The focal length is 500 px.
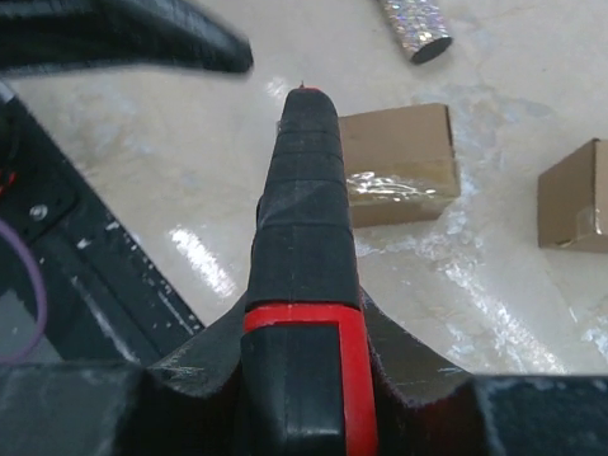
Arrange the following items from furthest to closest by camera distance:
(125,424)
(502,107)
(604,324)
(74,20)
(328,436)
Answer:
1. (502,107)
2. (604,324)
3. (74,20)
4. (328,436)
5. (125,424)

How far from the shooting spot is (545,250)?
0.395 m

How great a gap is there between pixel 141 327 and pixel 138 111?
0.643ft

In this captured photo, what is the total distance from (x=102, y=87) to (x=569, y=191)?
41.1 centimetres

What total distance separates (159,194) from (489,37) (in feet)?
1.054

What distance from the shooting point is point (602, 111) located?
0.405 meters

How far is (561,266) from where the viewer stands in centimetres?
39.1

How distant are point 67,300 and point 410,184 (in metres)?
0.311

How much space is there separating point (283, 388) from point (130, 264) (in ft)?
1.303

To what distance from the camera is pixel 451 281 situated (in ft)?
1.316

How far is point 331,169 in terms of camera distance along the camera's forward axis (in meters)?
0.118

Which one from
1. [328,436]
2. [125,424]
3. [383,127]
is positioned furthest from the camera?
[383,127]

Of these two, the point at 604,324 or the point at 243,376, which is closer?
the point at 243,376

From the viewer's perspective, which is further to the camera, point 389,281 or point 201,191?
point 201,191

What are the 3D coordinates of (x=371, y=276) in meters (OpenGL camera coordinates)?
(0.055, -0.040, -0.411)

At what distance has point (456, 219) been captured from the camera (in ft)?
1.339

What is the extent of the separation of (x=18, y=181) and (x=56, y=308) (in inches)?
4.85

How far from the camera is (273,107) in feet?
1.459

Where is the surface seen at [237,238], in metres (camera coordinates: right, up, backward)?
(-0.057, -0.009, -0.431)

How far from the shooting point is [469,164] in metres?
0.413

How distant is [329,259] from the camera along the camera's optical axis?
89 millimetres

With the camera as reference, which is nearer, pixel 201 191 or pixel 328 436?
pixel 328 436

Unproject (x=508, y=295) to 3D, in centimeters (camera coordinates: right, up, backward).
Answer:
(16.3, -5.4, -39.3)
